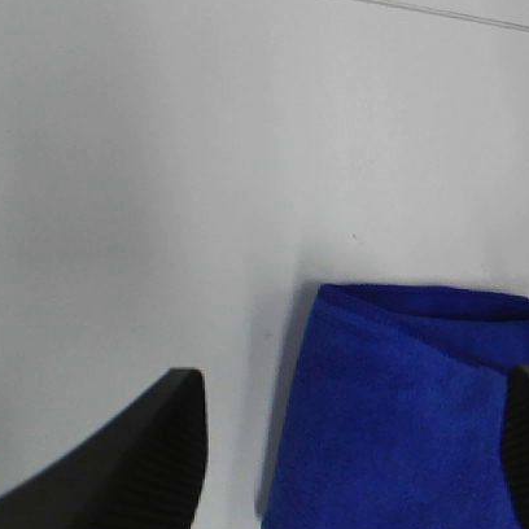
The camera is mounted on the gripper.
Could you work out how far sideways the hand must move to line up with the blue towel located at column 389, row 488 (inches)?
right by 0.6 inches
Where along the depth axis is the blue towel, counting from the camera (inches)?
approx. 10.0 inches
